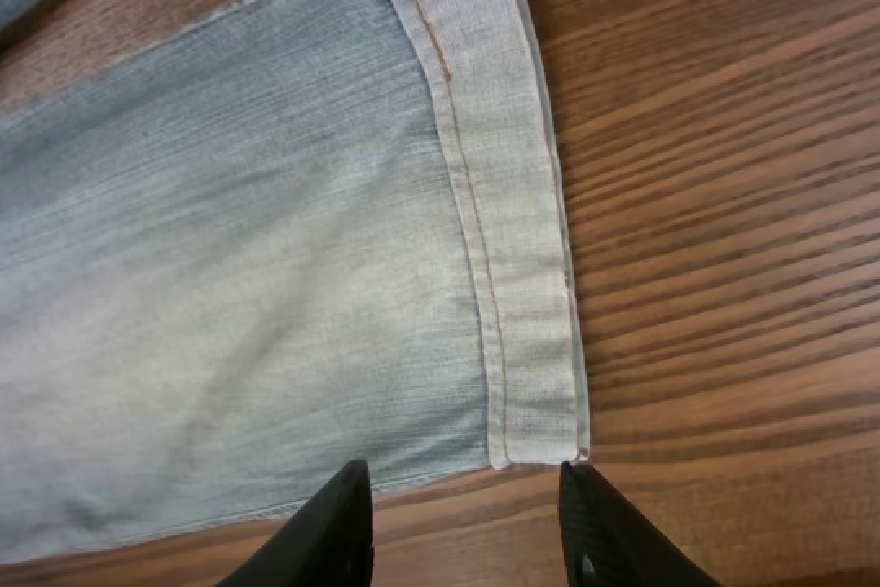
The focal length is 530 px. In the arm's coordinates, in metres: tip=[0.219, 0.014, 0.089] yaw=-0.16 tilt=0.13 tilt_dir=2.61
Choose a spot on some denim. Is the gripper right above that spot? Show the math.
Denim: at (266, 276)
Spot straight below the gripper: (513, 282)
Error right in the image ≈ -0.096 m
Error up in the image ≈ -0.003 m
Image right, in the arm's axes = (cos(yaw), sin(yaw)) = (cos(-0.16), sin(-0.16)) = (0.987, -0.159)
Image up, in the arm's axes = (-sin(yaw), cos(yaw)) = (0.159, 0.987)
Move = error right × image right + error up × image up = -0.096 × (0.987, -0.159) + (-0.003) × (0.159, 0.987) = (-0.095, 0.012) m
Goal = tip + move = (0.219, 0.014) + (-0.095, 0.012) = (0.124, 0.026) m
Length of the move = √((-0.095)² + 0.012²) = 0.096 m
Lined up (within 0.02 m)? 0.096 ≥ 0.02, so no
